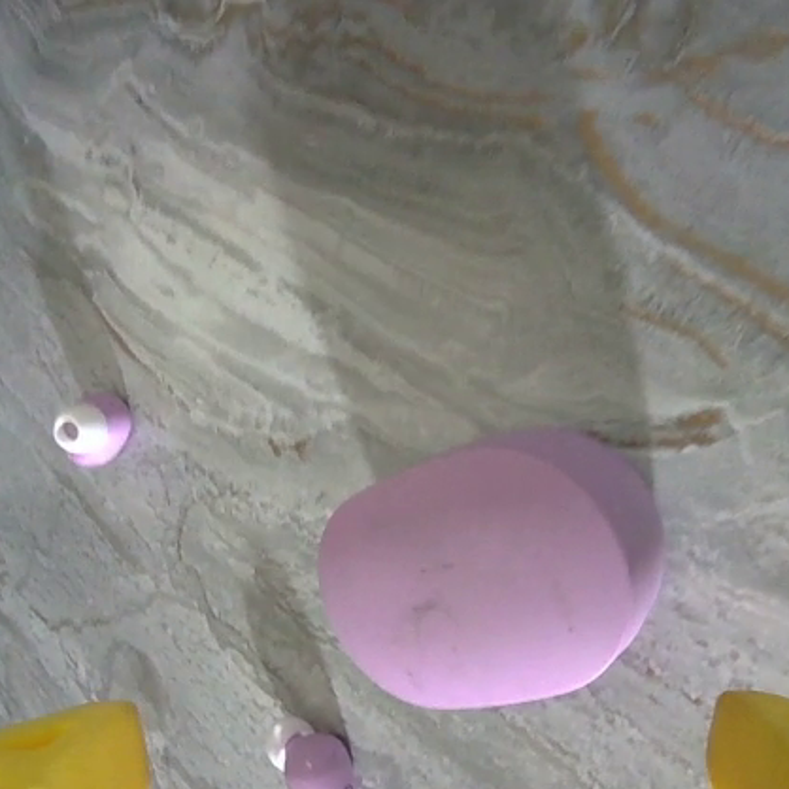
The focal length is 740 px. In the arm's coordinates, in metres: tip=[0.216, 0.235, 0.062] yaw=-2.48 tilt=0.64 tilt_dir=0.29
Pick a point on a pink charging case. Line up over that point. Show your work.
Pink charging case: pixel (489, 576)
Spot straight below the gripper: (509, 662)
Error right in the picture ≈ -0.002 m
Error up in the picture ≈ 0.013 m
Picture right, in the arm's axes = (cos(yaw), sin(yaw)) = (cos(-2.48), sin(-2.48)) = (-0.789, -0.614)
Picture up, in the arm's axes = (-sin(yaw), cos(yaw)) = (0.614, -0.789)
Move = error right × picture right + error up × picture up = -0.002 × (-0.789, -0.614) + 0.013 × (0.614, -0.789) = (0.010, -0.009) m
Goal = tip + move = (0.216, 0.235) + (0.010, -0.009) = (0.226, 0.226) m
Length of the move = √(0.010² + (-0.009)²) = 0.013 m
Already lined up (within 0.02 m)? 0.013 < 0.02, so yes
